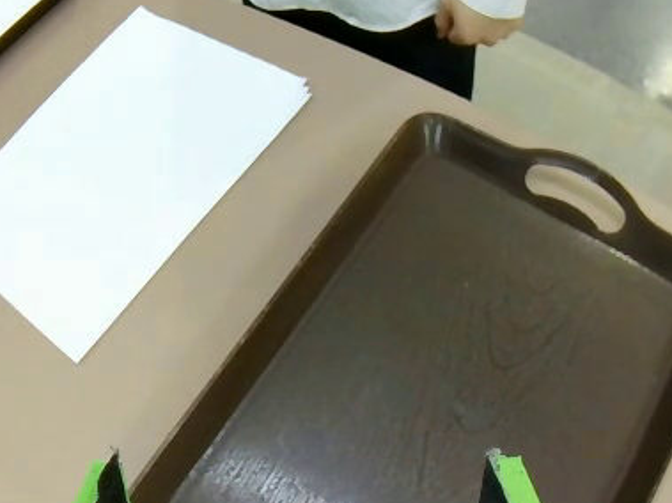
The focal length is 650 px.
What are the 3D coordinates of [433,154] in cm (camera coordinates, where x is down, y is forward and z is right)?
(-7.6, 49.9, 7.7)

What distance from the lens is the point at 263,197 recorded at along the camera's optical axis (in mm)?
506

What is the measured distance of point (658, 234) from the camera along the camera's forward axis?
429mm

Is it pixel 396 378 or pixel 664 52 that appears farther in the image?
pixel 664 52

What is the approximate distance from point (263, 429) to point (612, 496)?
0.236 m

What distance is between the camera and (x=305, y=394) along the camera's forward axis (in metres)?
0.431

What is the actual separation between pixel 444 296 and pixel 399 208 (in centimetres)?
7.8

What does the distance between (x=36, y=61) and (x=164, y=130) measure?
217 millimetres

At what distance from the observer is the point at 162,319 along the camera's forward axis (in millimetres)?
474

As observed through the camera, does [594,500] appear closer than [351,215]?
Yes

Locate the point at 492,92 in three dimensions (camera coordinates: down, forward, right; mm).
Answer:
(-379, 1489, 375)

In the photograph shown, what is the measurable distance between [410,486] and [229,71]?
390 millimetres

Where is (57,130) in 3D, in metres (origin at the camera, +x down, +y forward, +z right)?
(-0.121, 0.582, -0.268)

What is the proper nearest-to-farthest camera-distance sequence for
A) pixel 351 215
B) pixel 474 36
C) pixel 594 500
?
pixel 594 500 < pixel 351 215 < pixel 474 36

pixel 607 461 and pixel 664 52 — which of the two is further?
pixel 664 52

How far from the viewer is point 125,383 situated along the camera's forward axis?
45.7 centimetres

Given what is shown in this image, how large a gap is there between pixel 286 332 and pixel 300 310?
0.060ft

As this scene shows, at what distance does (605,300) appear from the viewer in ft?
1.379

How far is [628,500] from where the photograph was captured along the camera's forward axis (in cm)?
36.3

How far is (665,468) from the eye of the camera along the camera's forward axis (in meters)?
0.359

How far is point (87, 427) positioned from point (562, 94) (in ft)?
4.445

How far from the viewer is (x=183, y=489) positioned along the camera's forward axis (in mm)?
415

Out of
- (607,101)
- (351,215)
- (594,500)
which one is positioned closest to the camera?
(594,500)
